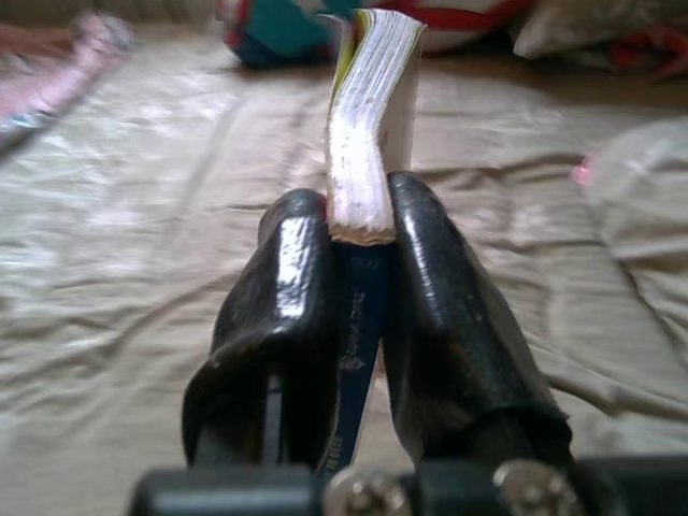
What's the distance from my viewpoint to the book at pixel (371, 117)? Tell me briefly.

8.4cm, roughly.

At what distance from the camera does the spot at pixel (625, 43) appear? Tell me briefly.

79.4cm or so.

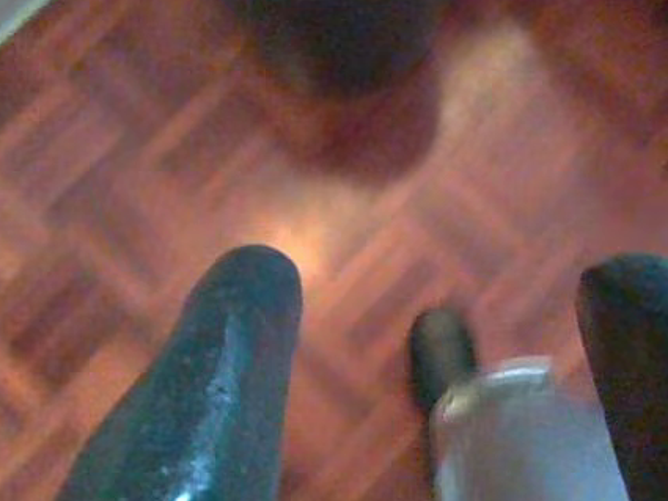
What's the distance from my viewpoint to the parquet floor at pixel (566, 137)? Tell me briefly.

65.6cm, roughly.

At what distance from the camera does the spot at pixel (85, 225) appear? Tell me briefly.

67.3cm or so.

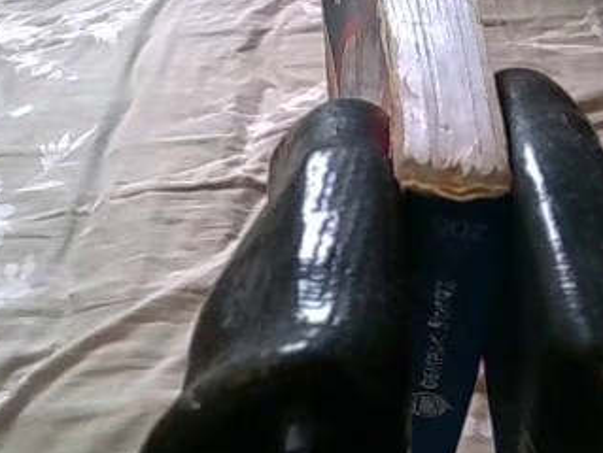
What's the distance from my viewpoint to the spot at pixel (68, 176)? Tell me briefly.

73.5cm, roughly.

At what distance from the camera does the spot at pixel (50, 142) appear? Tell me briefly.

78.1cm or so.

